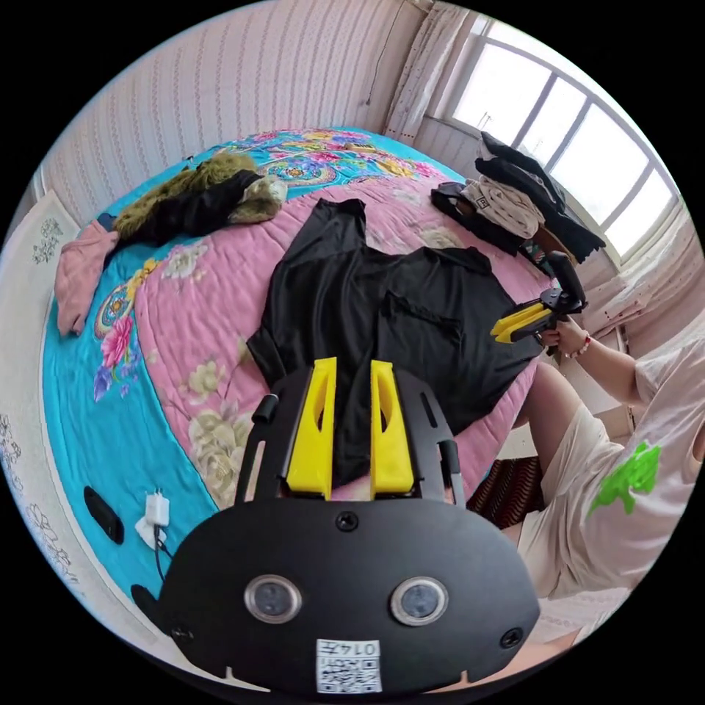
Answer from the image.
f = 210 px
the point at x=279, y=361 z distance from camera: 32 cm.
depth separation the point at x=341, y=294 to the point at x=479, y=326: 6 cm.
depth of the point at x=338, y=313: 37 cm.
